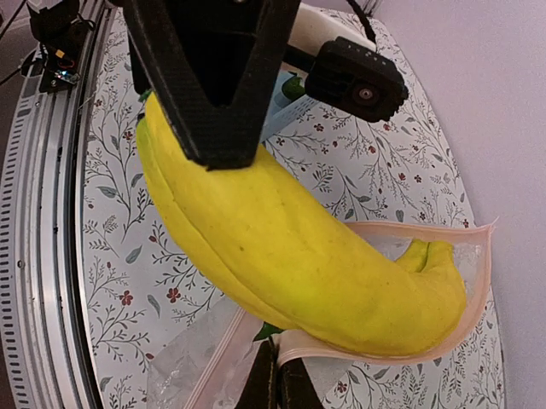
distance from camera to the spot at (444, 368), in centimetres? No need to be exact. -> 38 cm.
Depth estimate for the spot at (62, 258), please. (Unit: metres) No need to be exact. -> 0.31 m.
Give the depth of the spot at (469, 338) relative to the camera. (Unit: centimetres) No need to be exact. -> 41 cm.
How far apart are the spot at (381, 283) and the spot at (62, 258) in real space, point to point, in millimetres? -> 396 mm.
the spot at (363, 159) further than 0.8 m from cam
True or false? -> False.
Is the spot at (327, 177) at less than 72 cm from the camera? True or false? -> True.
